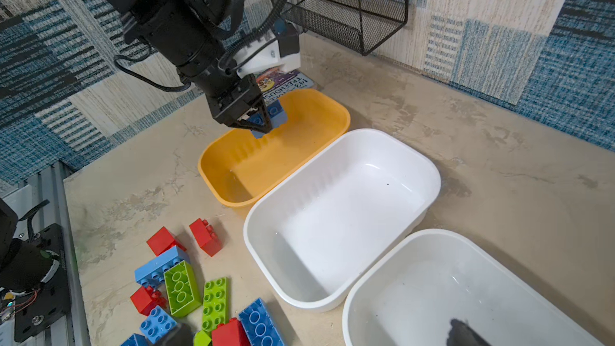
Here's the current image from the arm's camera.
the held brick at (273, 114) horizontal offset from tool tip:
left by 6.7 centimeters
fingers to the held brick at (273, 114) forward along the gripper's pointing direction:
35.8 centimeters
